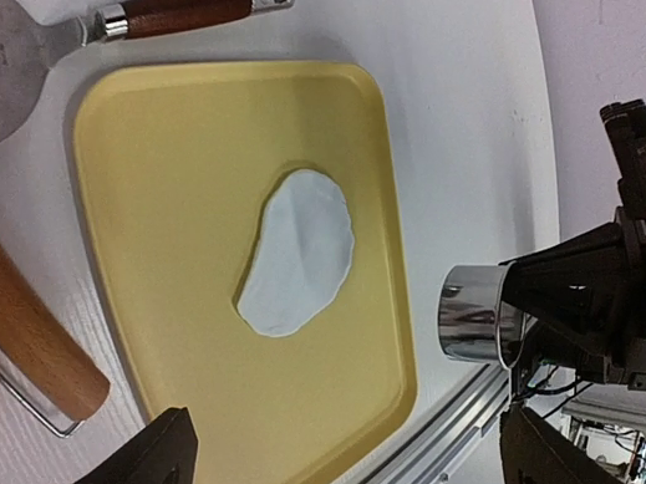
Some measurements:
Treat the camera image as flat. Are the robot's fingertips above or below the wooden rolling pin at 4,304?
below
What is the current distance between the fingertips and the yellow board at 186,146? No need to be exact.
7in
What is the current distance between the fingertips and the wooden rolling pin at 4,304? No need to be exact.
6in
